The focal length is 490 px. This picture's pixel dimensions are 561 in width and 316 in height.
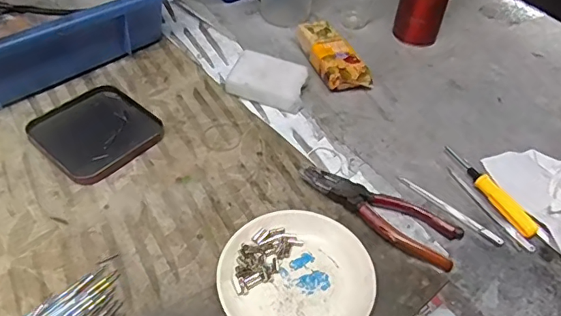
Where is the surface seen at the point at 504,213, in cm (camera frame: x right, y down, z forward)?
(20.6, 5.1, 44.7)

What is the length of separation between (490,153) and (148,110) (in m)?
0.36

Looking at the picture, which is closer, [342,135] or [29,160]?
[29,160]

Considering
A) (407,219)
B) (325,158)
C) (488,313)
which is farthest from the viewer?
(325,158)

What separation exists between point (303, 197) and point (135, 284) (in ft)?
0.54

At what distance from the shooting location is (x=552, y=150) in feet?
1.67

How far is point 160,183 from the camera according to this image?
0.45 m

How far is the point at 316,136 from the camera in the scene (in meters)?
0.50

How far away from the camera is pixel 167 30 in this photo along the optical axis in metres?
0.60

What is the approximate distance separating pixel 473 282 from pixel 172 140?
304 millimetres

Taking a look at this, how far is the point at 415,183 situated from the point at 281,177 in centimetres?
13.0

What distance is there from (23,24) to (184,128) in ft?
0.74

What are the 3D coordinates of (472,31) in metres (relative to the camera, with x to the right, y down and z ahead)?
(0.260, -0.171, 0.658)

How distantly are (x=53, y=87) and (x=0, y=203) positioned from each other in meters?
0.15

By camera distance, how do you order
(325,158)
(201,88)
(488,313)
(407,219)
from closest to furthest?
1. (488,313)
2. (407,219)
3. (325,158)
4. (201,88)

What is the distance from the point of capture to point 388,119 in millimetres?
528

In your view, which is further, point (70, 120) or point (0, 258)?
point (70, 120)

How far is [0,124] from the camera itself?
476 millimetres

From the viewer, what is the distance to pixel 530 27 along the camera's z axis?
67.4 centimetres

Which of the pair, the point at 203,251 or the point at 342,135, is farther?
the point at 342,135

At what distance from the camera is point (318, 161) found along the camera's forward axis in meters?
0.48

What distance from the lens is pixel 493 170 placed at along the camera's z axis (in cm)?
48.2

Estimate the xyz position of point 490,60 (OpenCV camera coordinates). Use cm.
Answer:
(26.9, -12.5, 62.1)
